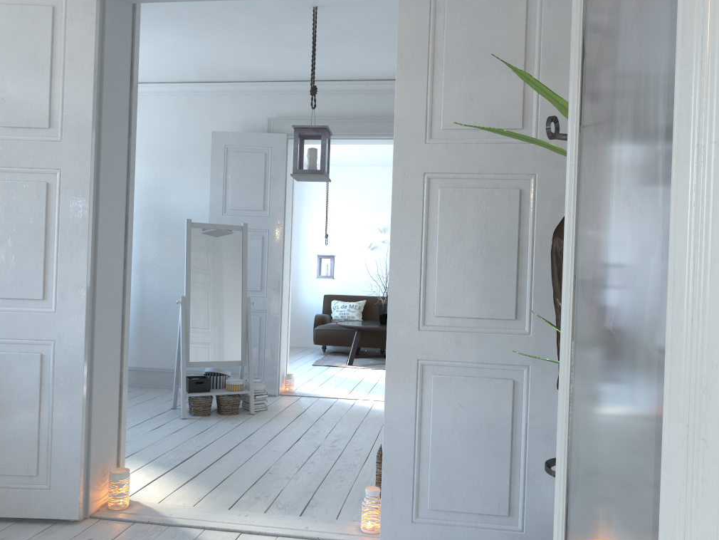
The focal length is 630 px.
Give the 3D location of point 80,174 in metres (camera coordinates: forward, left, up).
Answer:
(2.65, 1.17, 0.40)

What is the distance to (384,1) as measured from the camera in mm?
3970

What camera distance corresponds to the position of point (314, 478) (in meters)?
3.35

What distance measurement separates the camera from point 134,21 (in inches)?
118

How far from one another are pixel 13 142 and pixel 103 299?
29.4 inches

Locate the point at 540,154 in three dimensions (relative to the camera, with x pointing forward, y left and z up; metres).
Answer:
(2.37, -0.68, 0.43)

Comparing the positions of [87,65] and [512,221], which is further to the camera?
[87,65]

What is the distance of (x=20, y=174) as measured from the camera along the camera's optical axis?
265 cm

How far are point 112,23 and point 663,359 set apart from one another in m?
2.86

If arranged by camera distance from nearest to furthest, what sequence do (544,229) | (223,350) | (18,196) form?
(544,229) → (18,196) → (223,350)

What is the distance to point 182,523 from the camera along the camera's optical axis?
2652 mm

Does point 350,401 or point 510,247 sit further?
point 350,401

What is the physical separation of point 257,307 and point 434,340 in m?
3.42

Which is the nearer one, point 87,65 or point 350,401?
point 87,65

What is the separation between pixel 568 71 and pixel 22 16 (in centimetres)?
223

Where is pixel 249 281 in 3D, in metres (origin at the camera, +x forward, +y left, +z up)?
(5.62, 0.98, -0.10)

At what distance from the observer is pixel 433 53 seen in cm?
245

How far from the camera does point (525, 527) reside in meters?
2.35

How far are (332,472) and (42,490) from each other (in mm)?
1460

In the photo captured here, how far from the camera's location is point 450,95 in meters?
2.42

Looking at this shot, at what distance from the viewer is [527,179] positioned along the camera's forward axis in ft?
7.82

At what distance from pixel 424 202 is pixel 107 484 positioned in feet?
6.26

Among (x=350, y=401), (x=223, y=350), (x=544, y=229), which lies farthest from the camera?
(x=350, y=401)
